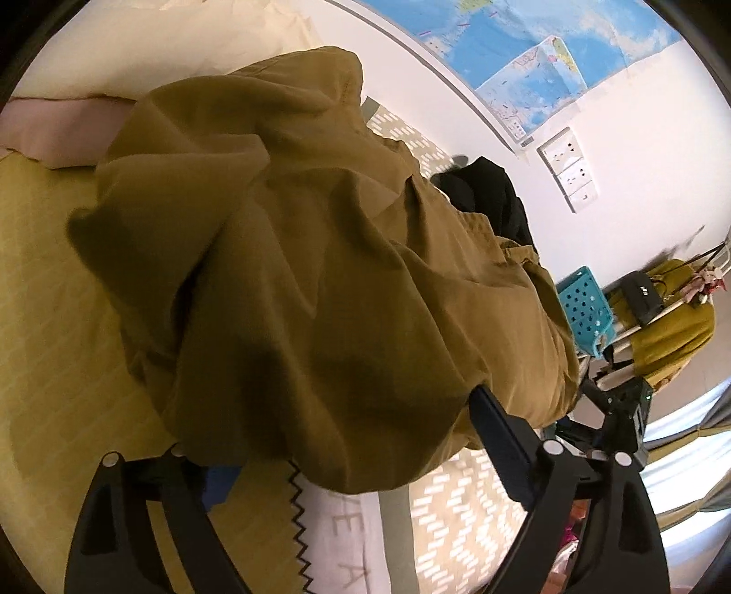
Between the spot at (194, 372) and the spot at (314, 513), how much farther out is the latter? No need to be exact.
3 centimetres.

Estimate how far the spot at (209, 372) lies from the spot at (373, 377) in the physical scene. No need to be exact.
6 centimetres.

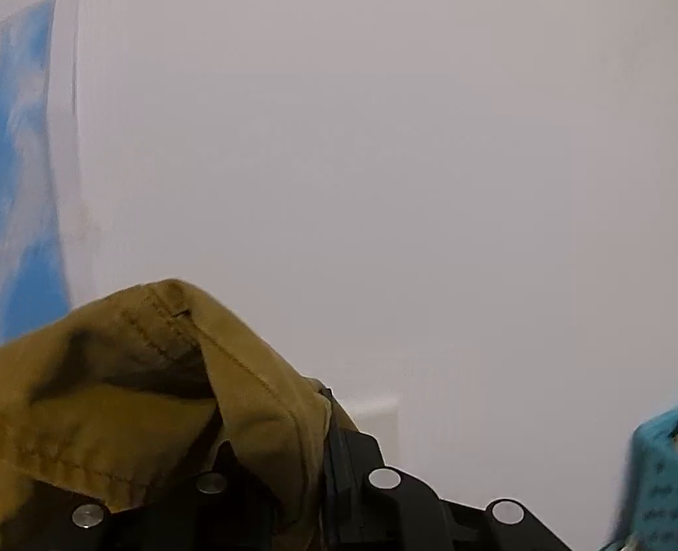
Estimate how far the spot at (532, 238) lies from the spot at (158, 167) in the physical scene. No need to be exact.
37 centimetres.

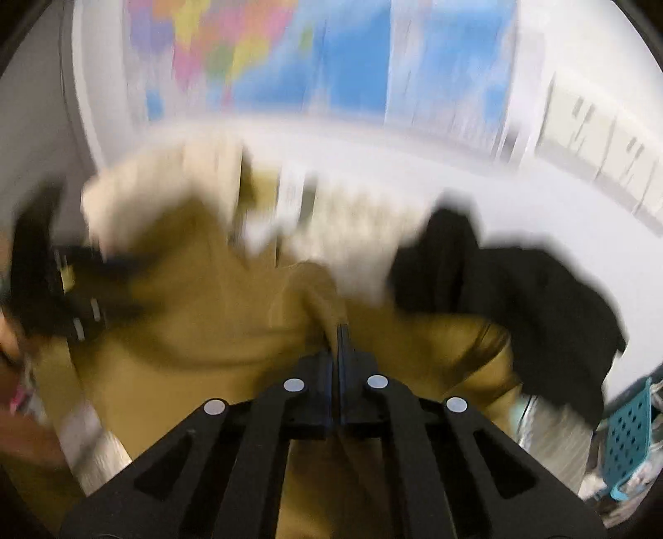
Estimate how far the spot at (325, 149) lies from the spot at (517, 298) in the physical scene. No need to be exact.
30 centimetres.

